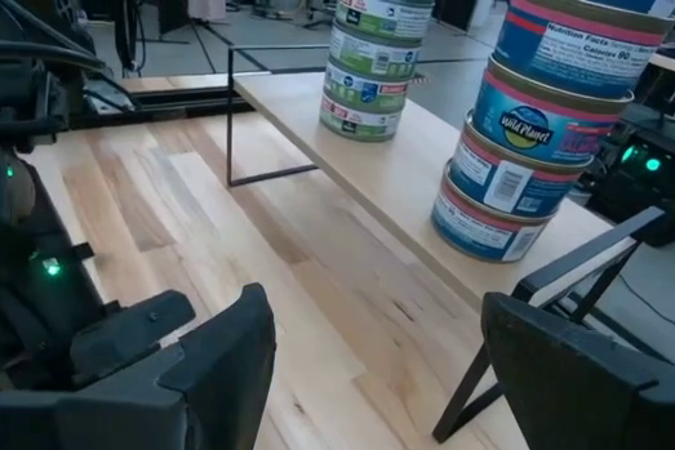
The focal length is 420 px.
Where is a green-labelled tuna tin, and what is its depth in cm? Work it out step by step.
Position in the image: (374, 58)
Opposite edges: (331, 42), (415, 68)
Size in the image = sqrt((415 - 331)^2 + (68 - 42)^2) = 88 px
Actual size ≈ 8.0 cm
Depth = focal length * actual size / size in the image = 420 * 8.0 / 88 = 38.2 cm
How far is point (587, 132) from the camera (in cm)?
23.1
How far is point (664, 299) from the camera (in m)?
2.005
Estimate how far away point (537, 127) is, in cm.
23.4
